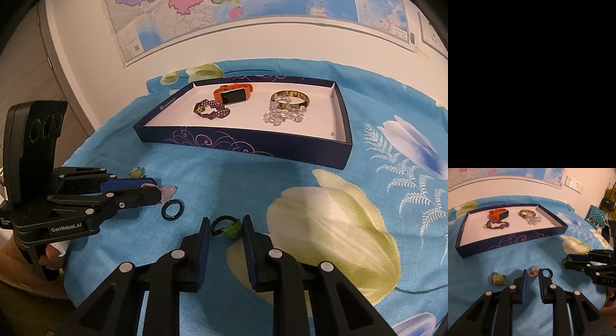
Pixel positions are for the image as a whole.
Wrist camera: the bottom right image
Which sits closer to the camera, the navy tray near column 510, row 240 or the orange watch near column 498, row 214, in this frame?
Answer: navy tray
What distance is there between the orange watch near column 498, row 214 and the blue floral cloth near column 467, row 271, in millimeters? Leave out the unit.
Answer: 173
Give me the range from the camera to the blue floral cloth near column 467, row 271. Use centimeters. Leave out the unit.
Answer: 10.4
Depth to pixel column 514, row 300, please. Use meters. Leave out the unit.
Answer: 0.064
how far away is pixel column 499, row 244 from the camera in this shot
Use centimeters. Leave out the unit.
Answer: 15.0
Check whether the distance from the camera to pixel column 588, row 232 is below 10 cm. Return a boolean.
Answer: false
